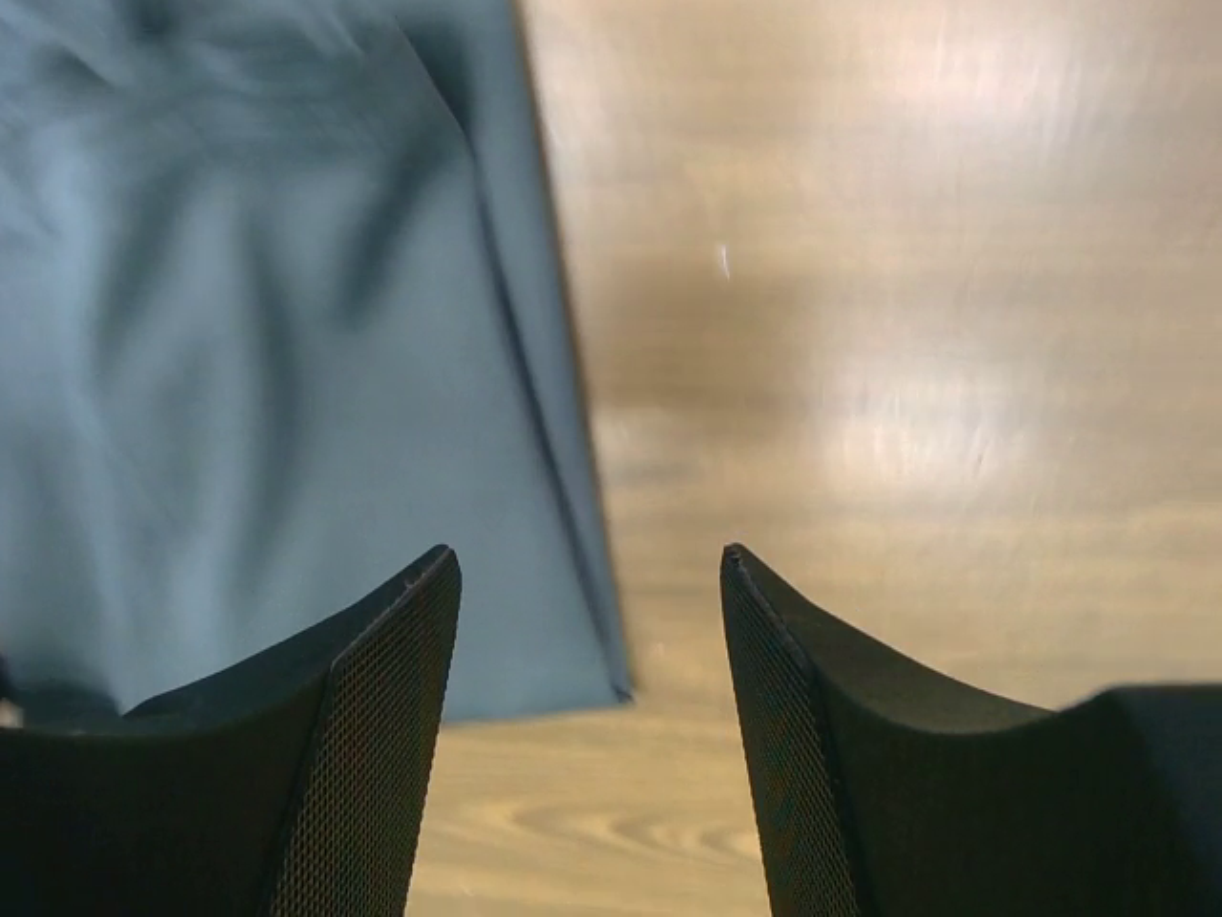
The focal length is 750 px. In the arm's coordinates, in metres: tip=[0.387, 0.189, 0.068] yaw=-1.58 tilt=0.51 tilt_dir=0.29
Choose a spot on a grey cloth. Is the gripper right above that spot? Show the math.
Grey cloth: pixel (287, 342)
Spot straight below the gripper: (626, 460)
Error right in the image ≈ -0.091 m
Error up in the image ≈ 0.030 m
Image right, in the arm's axes = (cos(yaw), sin(yaw)) = (cos(-1.58), sin(-1.58)) = (-0.009, -1.000)
Image up, in the arm's axes = (-sin(yaw), cos(yaw)) = (1.000, -0.009)
Move = error right × image right + error up × image up = -0.091 × (-0.009, -1.000) + 0.030 × (1.000, -0.009) = (0.031, 0.091) m
Target = tip + move = (0.387, 0.189) + (0.031, 0.091) = (0.418, 0.280) m
Length of the move = √(0.031² + 0.091²) = 0.096 m
Lined up (within 0.02 m)? 0.096 ≥ 0.02, so no
